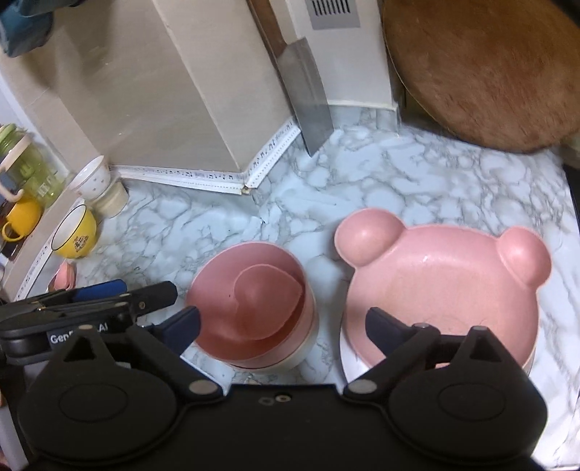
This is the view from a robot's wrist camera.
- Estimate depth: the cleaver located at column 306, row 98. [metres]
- Approx. 0.393 metres
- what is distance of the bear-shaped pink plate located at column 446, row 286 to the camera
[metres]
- Approx. 0.234 metres
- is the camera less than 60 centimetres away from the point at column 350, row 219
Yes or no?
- Yes
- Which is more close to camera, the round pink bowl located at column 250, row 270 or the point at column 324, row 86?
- The round pink bowl located at column 250, row 270
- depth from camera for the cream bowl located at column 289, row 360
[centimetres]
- Approx. 22.0 centimetres
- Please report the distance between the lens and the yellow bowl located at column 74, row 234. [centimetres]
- Approx. 43.8 centimetres
